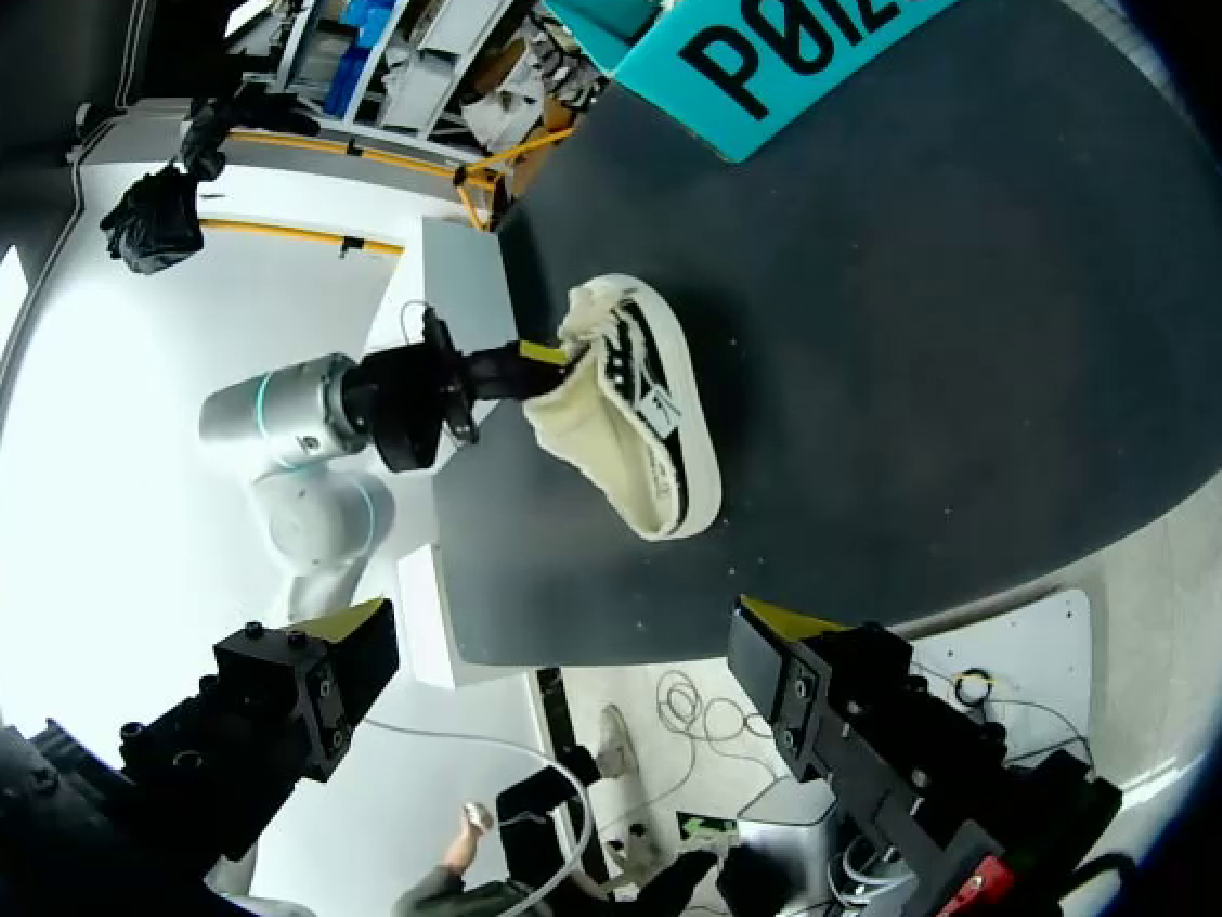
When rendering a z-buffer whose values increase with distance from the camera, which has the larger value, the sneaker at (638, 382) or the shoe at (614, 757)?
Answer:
the shoe
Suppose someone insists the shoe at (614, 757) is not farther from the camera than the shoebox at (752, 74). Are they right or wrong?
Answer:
wrong
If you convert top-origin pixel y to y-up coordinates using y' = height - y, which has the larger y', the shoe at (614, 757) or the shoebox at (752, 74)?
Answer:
the shoebox
